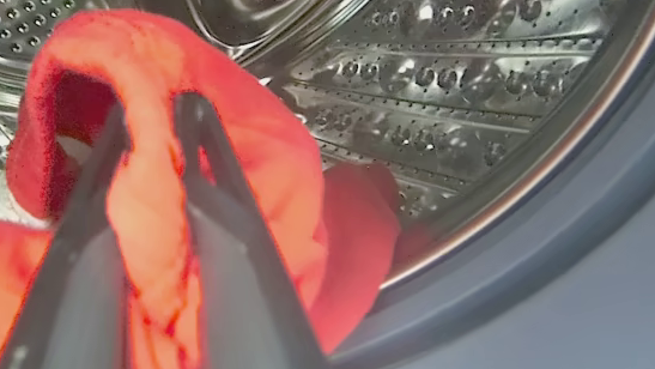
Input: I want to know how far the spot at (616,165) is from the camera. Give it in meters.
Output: 0.223
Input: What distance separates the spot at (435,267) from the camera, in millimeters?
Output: 280
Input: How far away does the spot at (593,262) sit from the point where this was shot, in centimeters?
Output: 22.9
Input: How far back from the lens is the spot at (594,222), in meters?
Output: 0.229
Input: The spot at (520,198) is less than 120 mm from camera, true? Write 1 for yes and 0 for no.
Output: 0
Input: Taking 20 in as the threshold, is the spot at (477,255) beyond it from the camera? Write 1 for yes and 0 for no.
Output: 0
